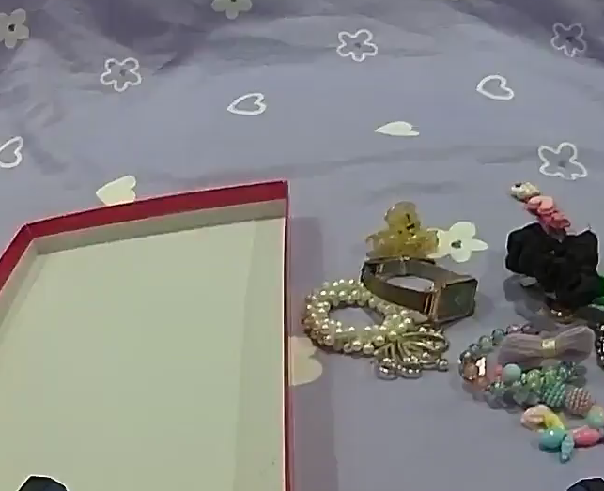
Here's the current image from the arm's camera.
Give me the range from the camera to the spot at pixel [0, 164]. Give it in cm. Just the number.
50.5
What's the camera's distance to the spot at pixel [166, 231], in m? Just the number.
0.420
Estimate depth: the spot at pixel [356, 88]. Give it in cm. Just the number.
54.0
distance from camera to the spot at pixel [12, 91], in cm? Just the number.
53.6
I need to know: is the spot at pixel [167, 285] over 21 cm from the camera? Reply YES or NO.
YES
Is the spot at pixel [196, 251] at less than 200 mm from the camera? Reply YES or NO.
NO
